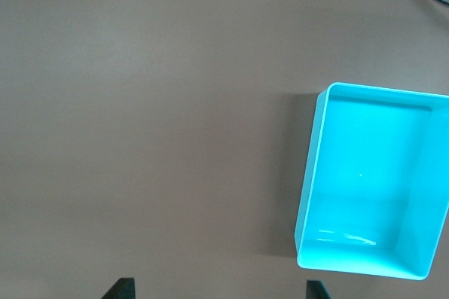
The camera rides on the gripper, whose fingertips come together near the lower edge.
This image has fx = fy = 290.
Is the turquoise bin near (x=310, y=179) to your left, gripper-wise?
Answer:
nope
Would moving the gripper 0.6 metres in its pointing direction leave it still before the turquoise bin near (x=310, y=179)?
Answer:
nope
